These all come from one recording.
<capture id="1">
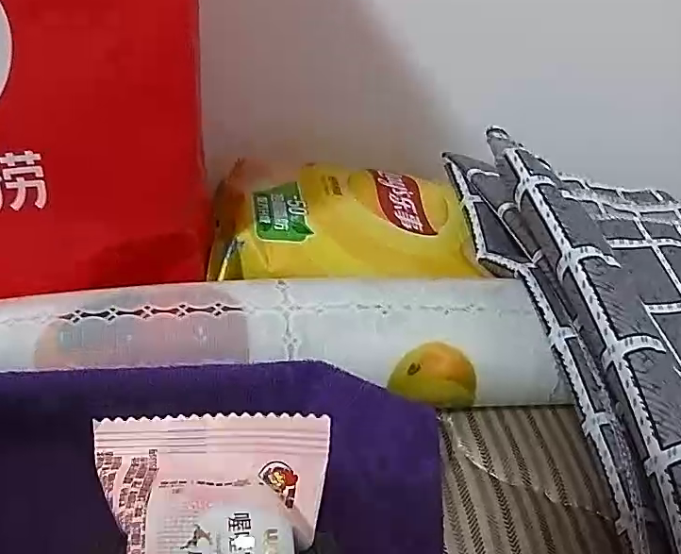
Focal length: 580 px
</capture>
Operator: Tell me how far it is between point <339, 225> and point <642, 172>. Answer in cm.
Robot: approximately 28.0cm
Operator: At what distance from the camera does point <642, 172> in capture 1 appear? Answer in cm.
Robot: approximately 41.6cm
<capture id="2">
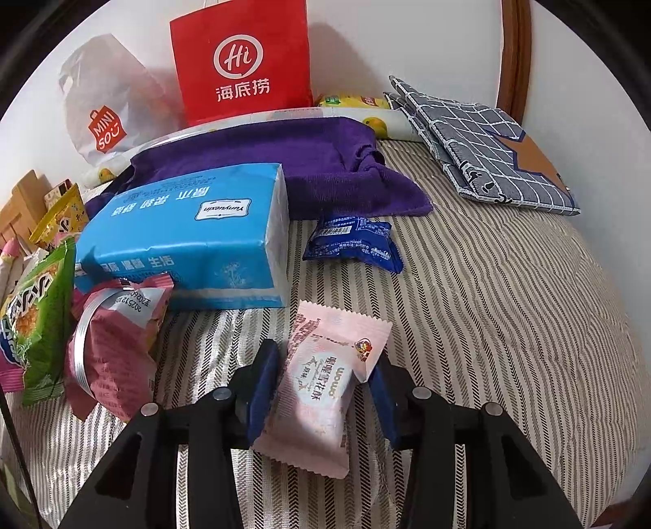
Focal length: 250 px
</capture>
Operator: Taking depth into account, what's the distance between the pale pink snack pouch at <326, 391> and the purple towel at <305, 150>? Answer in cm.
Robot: approximately 28.7cm
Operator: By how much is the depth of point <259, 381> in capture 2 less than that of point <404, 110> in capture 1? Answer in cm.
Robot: 28.3cm
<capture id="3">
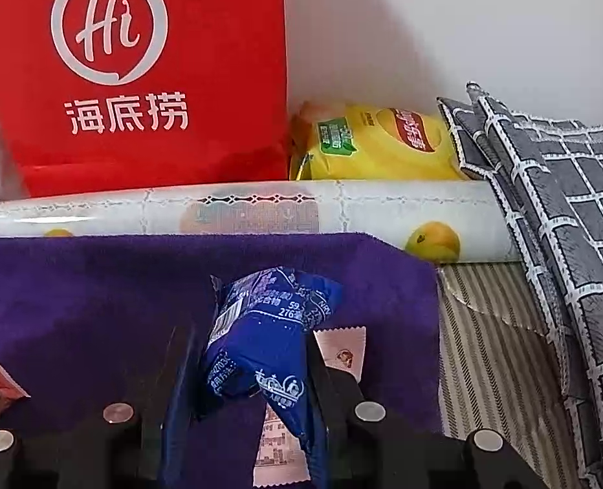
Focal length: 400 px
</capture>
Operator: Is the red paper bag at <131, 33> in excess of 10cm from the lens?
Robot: yes
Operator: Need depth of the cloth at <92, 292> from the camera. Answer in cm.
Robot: approximately 22.9cm
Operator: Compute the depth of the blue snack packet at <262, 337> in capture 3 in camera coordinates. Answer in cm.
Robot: approximately 9.1cm
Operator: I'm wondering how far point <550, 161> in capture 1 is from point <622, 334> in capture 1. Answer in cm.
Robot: approximately 23.3cm
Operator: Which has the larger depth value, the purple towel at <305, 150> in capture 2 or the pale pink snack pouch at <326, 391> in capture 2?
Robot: the purple towel
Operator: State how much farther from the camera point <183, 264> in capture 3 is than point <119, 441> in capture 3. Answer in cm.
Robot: approximately 16.5cm
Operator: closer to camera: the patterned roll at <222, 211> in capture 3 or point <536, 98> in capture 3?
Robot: the patterned roll at <222, 211> in capture 3
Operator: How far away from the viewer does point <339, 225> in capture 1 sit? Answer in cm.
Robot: approximately 29.4cm
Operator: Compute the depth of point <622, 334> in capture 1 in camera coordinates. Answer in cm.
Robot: approximately 19.8cm
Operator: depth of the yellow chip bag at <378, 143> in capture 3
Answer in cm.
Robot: approximately 30.4cm
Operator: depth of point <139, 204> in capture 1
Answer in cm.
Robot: approximately 23.5cm
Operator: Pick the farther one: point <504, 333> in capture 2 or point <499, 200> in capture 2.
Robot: point <499, 200> in capture 2
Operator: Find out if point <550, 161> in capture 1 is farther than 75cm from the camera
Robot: no
